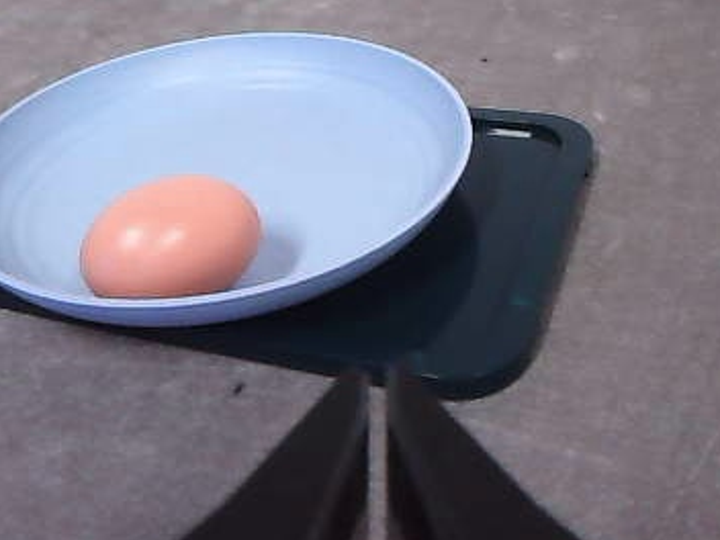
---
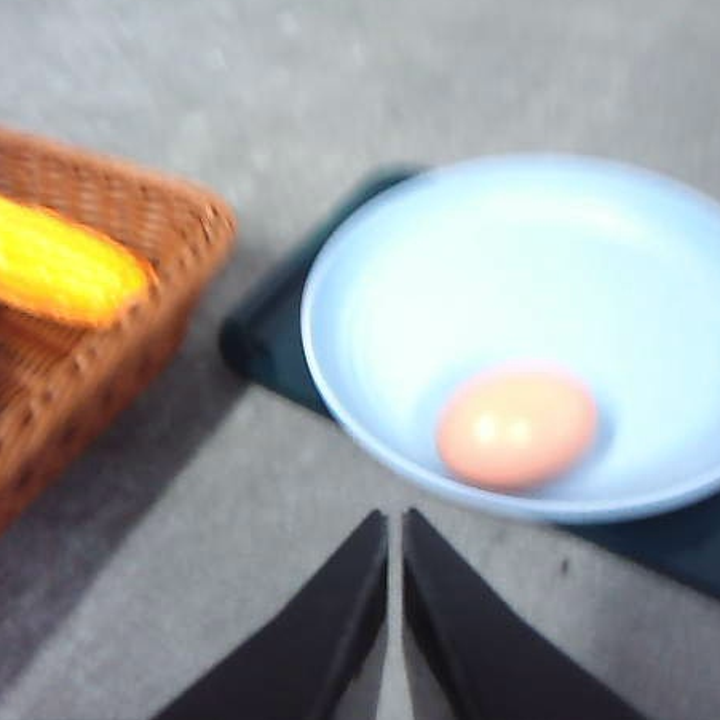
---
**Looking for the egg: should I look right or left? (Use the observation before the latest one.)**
left

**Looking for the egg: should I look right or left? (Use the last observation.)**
right

